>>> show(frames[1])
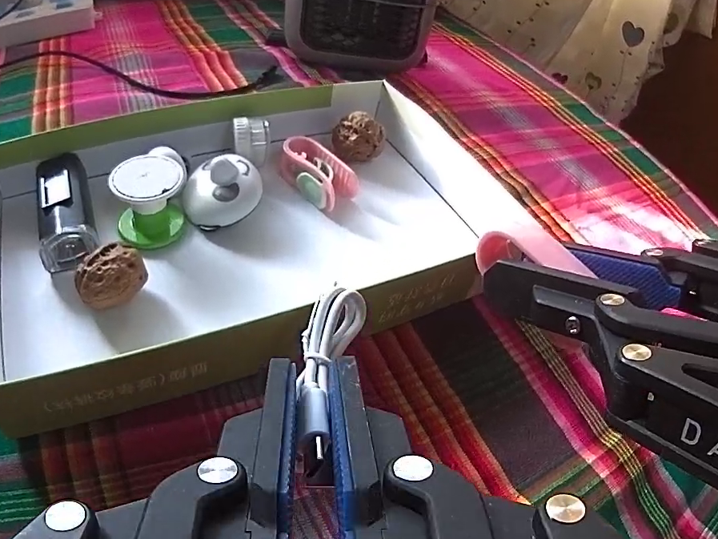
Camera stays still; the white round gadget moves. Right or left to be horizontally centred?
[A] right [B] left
A
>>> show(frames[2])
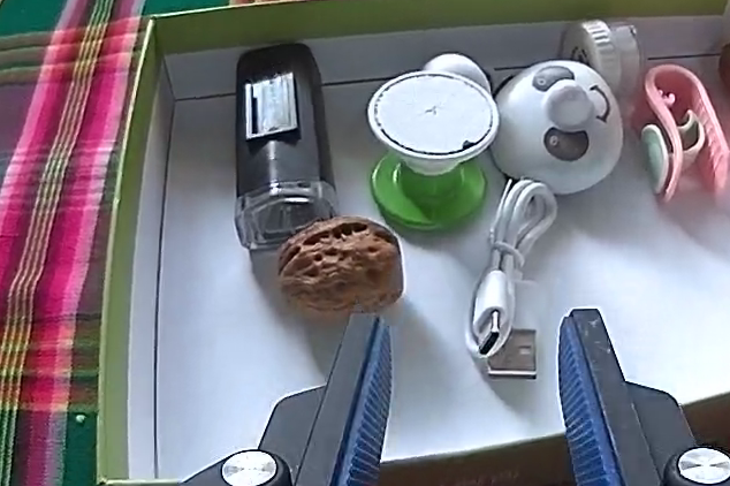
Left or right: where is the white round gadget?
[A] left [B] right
B
